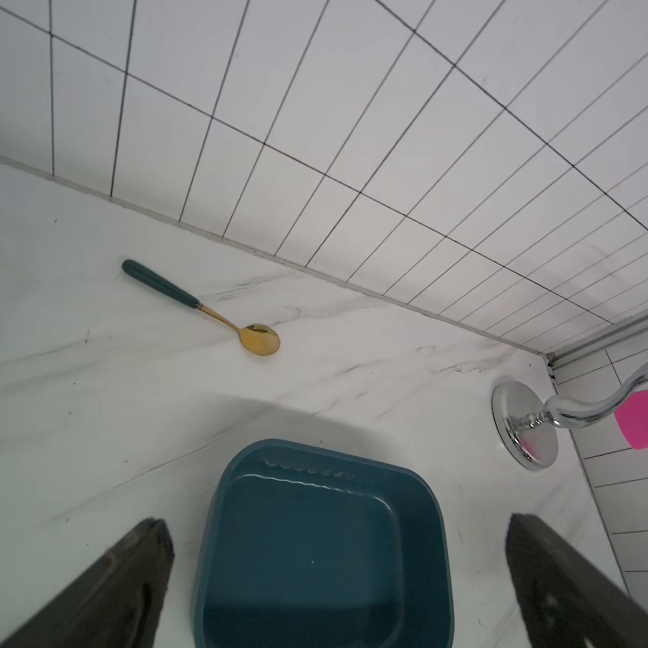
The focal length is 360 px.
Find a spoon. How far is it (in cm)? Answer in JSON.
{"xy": [257, 336], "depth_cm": 43.8}
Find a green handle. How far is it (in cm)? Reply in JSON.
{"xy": [132, 266], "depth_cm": 39.1}
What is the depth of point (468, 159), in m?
0.441
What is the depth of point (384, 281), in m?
0.610
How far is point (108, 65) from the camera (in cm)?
33.6
